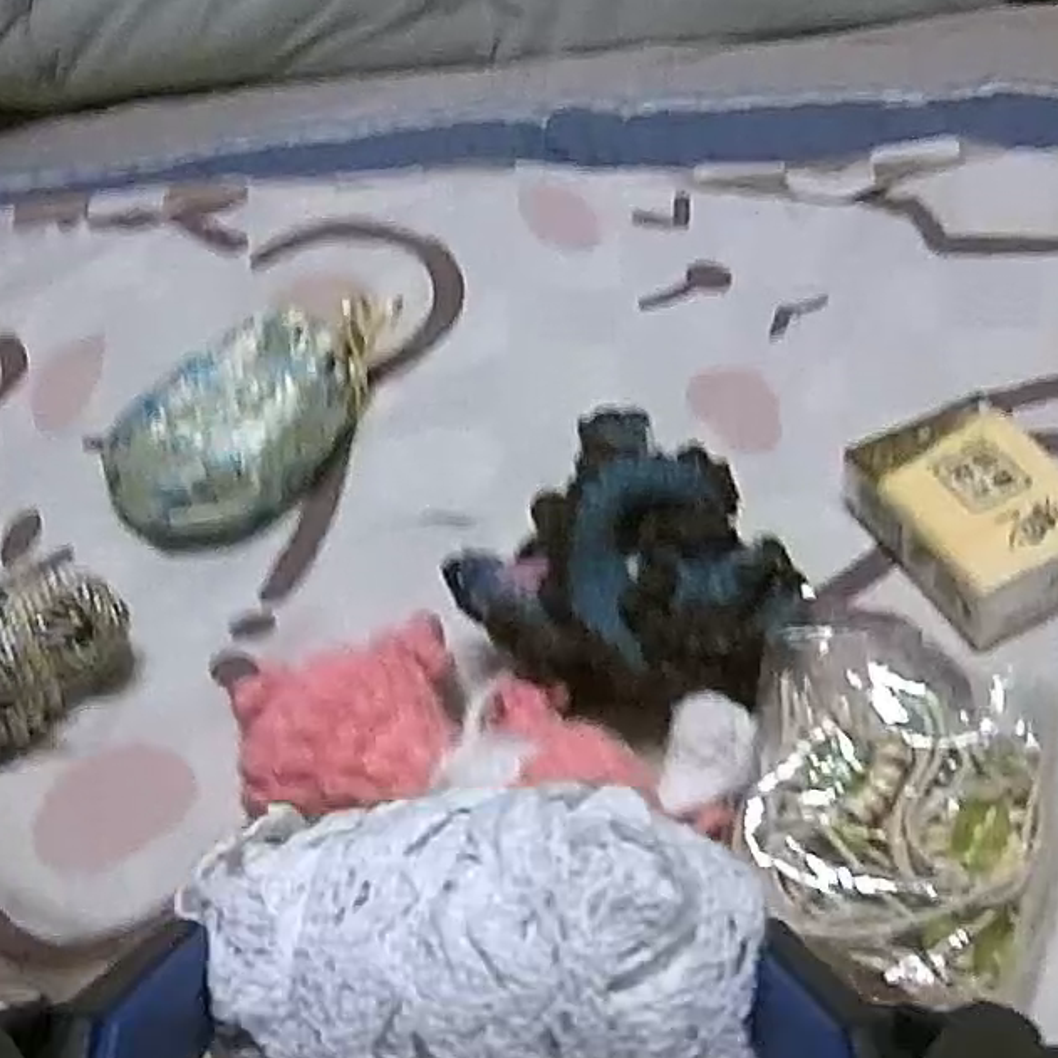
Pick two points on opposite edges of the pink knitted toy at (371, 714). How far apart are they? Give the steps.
Actual size ≈ 5.1 cm
Edges: (240, 742), (445, 699)
Size in pixels = √((445 - 240)² + (742 - 699)²) = 209 px
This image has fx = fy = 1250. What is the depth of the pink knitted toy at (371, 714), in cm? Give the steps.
Depth = focal length × actual size / size in pixels = 1250 × 5.1 / 209 = 30.5 cm
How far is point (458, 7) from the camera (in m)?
0.62
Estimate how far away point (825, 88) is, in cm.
55.9
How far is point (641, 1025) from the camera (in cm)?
11.9
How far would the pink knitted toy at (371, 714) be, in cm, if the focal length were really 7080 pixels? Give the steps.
Depth = focal length × actual size / size in pixels = 7080 × 5.1 / 209 = 172.8 cm
